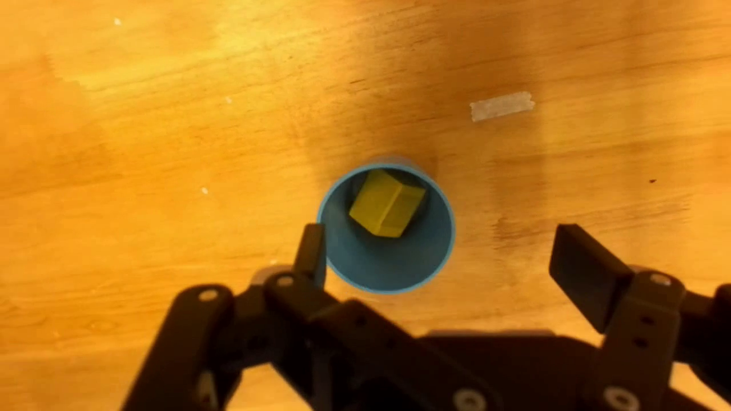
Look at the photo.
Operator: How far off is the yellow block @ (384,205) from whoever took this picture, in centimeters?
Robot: 28.5 cm
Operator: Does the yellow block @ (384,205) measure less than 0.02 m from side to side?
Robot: No
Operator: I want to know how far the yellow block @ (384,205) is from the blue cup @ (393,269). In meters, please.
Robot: 0.044 m
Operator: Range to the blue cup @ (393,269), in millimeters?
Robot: 270 mm
